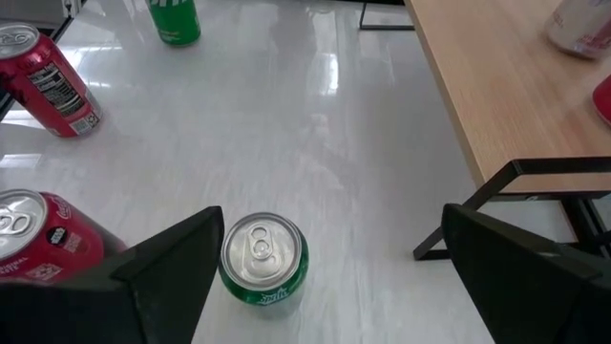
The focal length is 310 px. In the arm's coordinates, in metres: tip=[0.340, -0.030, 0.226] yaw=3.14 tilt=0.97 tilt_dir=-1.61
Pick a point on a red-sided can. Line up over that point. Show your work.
Red-sided can: pixel (53, 242)
Going straight down, the gripper lands at: (303, 328)
Gap right in the image ~ -0.182 m
Gap up in the image ~ 0.037 m
Image right, in the arm's axes = (cos(yaw), sin(yaw)) = (cos(3.14), sin(3.14)) = (-1.000, 0.002)
Image up, in the arm's axes = (-sin(yaw), cos(yaw)) = (-0.002, -1.000)
Move = gap right * image right + gap up * image up = -0.182 * (-1.000, 0.002) + 0.037 * (-0.002, -1.000) = (0.182, -0.037) m
Target = tip + move = (0.340, -0.030) + (0.182, -0.037) = (0.522, -0.067) m
Length of the move = sqrt(0.182**2 + (-0.037)**2) = 0.186 m
Lined up already (within 0.02 m)? 0.186 >= 0.02, so no
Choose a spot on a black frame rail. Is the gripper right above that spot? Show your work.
Black frame rail: pixel (593, 235)
Going straight down, the gripper lands at: (303, 328)
Gap right in the image ~ 0.329 m
Gap up in the image ~ 0.094 m
Image right, in the arm's axes = (cos(yaw), sin(yaw)) = (cos(3.14), sin(3.14)) = (-1.000, 0.002)
Image up, in the arm's axes = (-sin(yaw), cos(yaw)) = (-0.002, -1.000)
Move = gap right * image right + gap up * image up = 0.329 * (-1.000, 0.002) + 0.094 * (-0.002, -1.000) = (-0.329, -0.093) m
Target = tip + move = (0.340, -0.030) + (-0.329, -0.093) = (0.011, -0.123) m
Length of the move = sqrt((-0.329)**2 + (-0.093)**2) = 0.342 m
Lined up (within 0.02 m)? 0.342 >= 0.02, so no
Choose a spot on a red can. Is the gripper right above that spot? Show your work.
Red can: pixel (41, 80)
Going straight down, the gripper lands at: (303, 328)
Gap right in the image ~ -0.278 m
Gap up in the image ~ 0.214 m
Image right, in the arm's axes = (cos(yaw), sin(yaw)) = (cos(3.14), sin(3.14)) = (-1.000, 0.002)
Image up, in the arm's axes = (-sin(yaw), cos(yaw)) = (-0.002, -1.000)
Move = gap right * image right + gap up * image up = -0.278 * (-1.000, 0.002) + 0.214 * (-0.002, -1.000) = (0.278, -0.215) m
Target = tip + move = (0.340, -0.030) + (0.278, -0.215) = (0.618, -0.245) m
Length of the move = sqrt(0.278**2 + (-0.215)**2) = 0.351 m
Lined up (within 0.02 m)? 0.351 >= 0.02, so no
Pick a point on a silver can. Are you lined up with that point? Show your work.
Silver can: pixel (578, 27)
Going straight down, the gripper lands at: (303, 328)
Gap right in the image ~ 0.243 m
Gap up in the image ~ 0.222 m
Image right, in the arm's axes = (cos(yaw), sin(yaw)) = (cos(3.14), sin(3.14)) = (-1.000, 0.002)
Image up, in the arm's axes = (-sin(yaw), cos(yaw)) = (-0.002, -1.000)
Move = gap right * image right + gap up * image up = 0.243 * (-1.000, 0.002) + 0.222 * (-0.002, -1.000) = (-0.243, -0.222) m
Target = tip + move = (0.340, -0.030) + (-0.243, -0.222) = (0.097, -0.252) m
Length of the move = sqrt((-0.243)**2 + (-0.222)**2) = 0.329 m
Lined up (within 0.02 m)? 0.329 >= 0.02, so no
